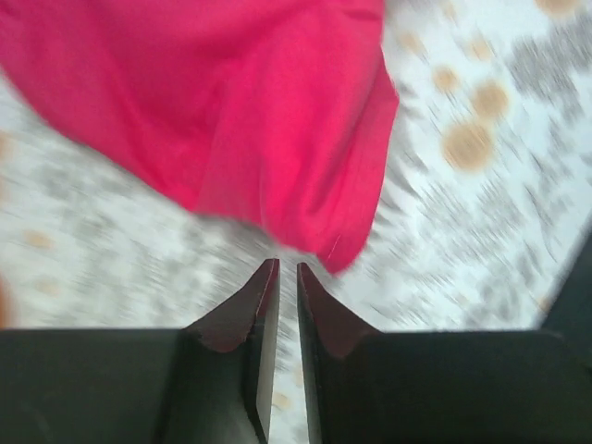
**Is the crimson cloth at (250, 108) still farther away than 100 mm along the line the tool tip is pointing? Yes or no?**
Yes

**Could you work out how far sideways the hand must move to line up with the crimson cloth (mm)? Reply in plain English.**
Compared with the fingertips, the crimson cloth sits off to the side by 25 mm to the left.

